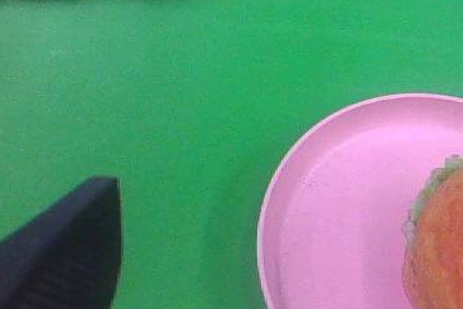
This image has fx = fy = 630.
| TCP move to the burger at (x=449, y=242) (L/R, U/D, F/B) (inches; count right and up and forward as positive) | (+3, -4, +5) |
| L/R of the pink plate at (x=334, y=249) w.r.t. gripper | right |
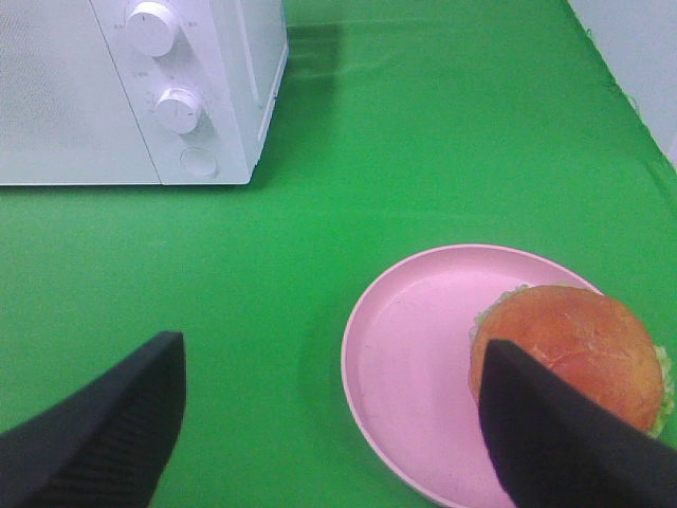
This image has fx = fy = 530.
| L/R of the pink plate at (x=422, y=360) w.r.t. gripper | right |
